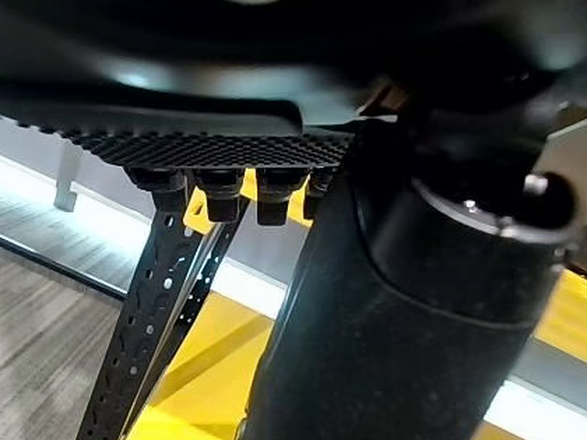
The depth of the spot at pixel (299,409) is 7 centimetres.
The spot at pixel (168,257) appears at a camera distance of 39 centimetres.
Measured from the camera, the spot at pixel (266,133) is 7 centimetres away.
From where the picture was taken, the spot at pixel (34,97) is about 6 centimetres away.
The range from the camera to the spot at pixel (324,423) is 7 centimetres.
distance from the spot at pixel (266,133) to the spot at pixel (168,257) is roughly 35 centimetres
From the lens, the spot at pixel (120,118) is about 6 centimetres away.
